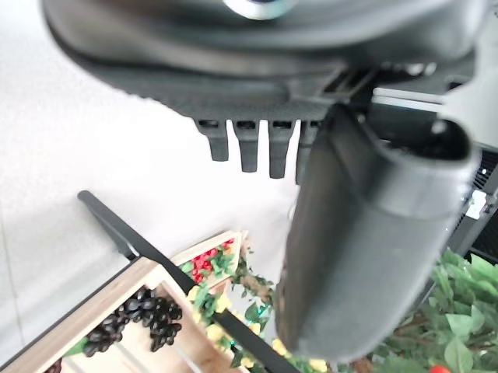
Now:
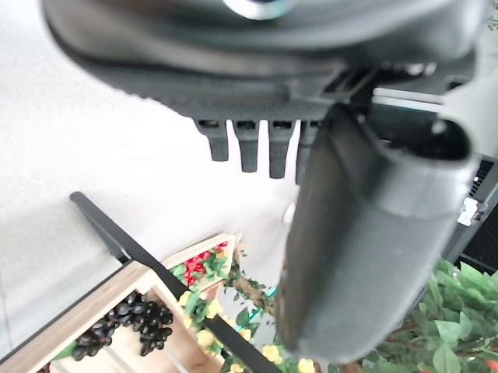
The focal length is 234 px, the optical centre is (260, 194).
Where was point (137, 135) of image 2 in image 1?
[142, 133]
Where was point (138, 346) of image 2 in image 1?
[149, 342]
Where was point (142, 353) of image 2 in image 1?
[152, 349]
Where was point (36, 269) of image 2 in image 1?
[46, 268]
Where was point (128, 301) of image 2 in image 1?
[138, 297]
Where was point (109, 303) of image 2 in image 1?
[118, 299]
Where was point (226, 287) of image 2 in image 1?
[233, 284]
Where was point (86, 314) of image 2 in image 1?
[96, 310]
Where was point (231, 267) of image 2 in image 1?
[238, 264]
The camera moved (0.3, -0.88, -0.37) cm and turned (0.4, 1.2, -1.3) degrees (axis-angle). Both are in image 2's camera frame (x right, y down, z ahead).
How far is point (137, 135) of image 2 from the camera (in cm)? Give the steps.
Same point in image 1: (142, 133)
Lens distortion: small
Without the rotation = (142, 133) rotated by (-0.4, -1.2, 1.3) degrees = (137, 131)
Parallax in y = 131 - 135 = -4 px, too small to triangulate
Depth by eye ≈ 73.1 cm
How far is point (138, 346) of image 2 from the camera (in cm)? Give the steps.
Same point in image 1: (149, 342)
Lens distortion: small
Without the rotation = (149, 342) rotated by (-0.4, -1.2, 1.3) degrees = (139, 343)
Parallax in y = 343 - 346 = -3 px, too small to triangulate
Depth by eye ≈ 54.1 cm
